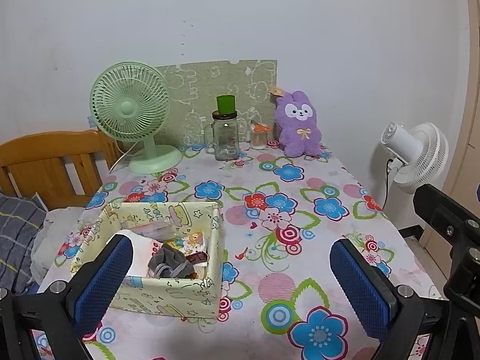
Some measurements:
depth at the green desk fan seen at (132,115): 54.2 cm.
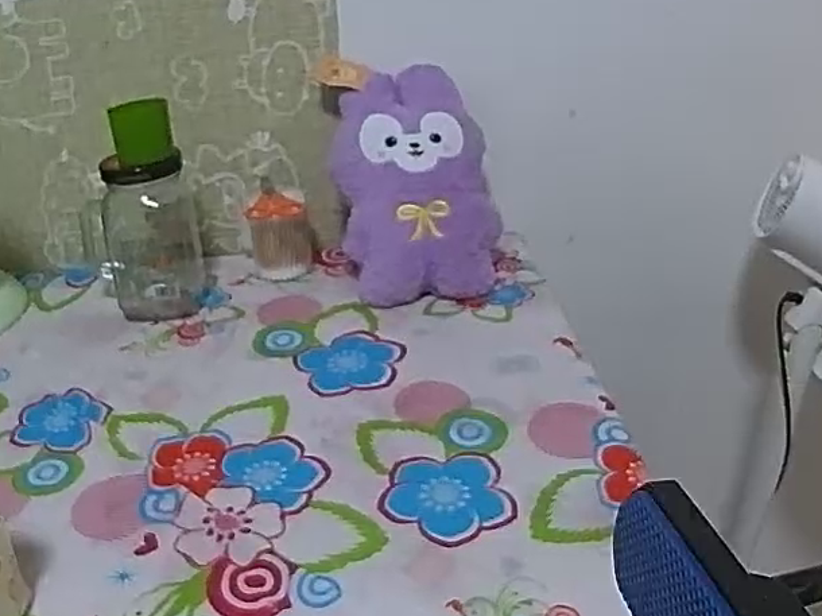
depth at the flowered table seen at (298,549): 44.4 cm.
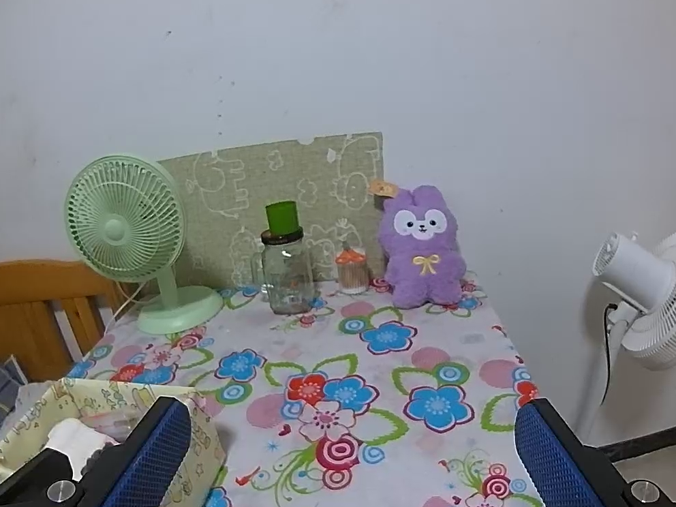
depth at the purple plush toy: 69.0 cm.
